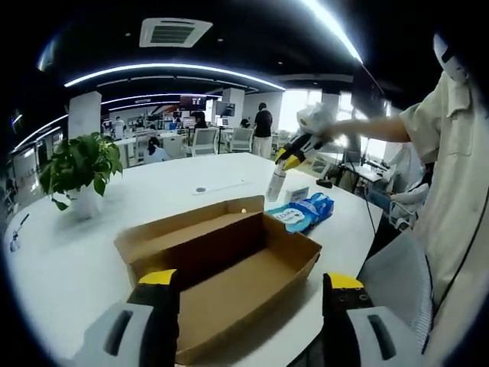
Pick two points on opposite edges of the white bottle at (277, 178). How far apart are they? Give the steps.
Real size ≈ 11.7 cm
Opposite edges: (269, 200), (284, 161)
Size in pixels = √((284 − 269)² + (200 − 161)²) = 42 px
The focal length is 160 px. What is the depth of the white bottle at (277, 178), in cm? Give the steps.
Depth = focal length × real size / size in pixels = 160 × 11.7 / 42 = 44.6 cm
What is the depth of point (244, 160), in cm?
114.1
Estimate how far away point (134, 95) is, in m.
3.70
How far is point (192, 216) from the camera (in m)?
0.41
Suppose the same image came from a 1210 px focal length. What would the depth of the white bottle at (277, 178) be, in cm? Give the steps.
Depth = focal length × real size / size in pixels = 1210 × 11.7 / 42 = 337.1 cm
